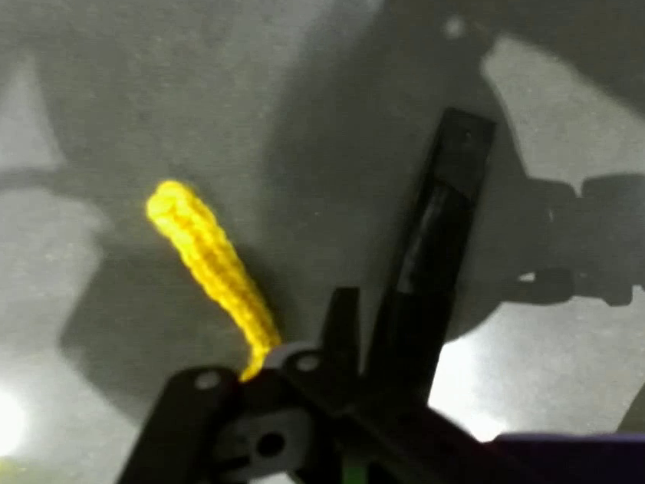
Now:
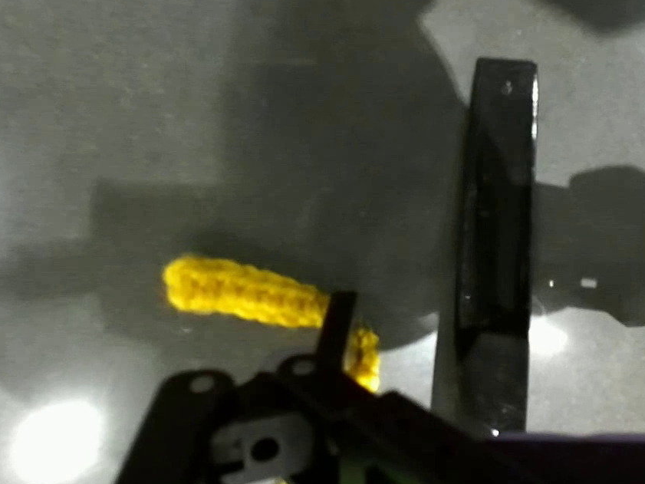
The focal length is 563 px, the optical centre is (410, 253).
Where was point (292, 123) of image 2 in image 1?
[273, 120]
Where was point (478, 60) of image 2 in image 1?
[447, 108]
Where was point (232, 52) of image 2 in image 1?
[237, 48]
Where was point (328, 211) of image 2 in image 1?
[286, 204]
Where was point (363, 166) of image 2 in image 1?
[326, 173]
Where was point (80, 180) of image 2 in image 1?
[71, 121]
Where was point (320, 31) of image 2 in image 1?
[317, 49]
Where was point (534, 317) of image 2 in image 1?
[449, 348]
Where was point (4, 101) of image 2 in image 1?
[27, 38]
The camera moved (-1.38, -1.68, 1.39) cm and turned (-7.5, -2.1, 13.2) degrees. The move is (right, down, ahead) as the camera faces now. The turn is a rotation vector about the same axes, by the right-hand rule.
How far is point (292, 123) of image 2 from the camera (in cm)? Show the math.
Match in image 1: (273, 120)
Lens distortion: small
Corrected for the turn = (273, 120) rotated by (7.5, 2.1, -13.2) degrees = (254, 76)
Shift in y = 76 - 123 = -47 px
Pixels from centre = 76 - 253 = -177 px
Depth = (focal length · move down - pixels from centre · move ahead) / shift = (563 · (-1.68) - (-177) · 1.39) / (-47) = (-945.84 - (-246.03)) / (-47) = -699.81 / (-47) = 14.9 cm
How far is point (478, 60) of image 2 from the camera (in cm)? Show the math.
Match in image 1: (447, 108)
Lens distortion: small
Corrected for the turn = (447, 108) rotated by (7.5, 2.1, -13.2) degrees = (425, 19)
Shift in x = 425 - 478 = -53 px
Pixels from centre = 425 - 410 = 15 px
Depth = (focal length · move right - pixels from centre · move ahead) / shift = (563 · (-1.38) - 15 · 1.39) / (-53) = (-776.94 - 20.85) / (-53) = -797.79 / (-53) = 15.1 cm
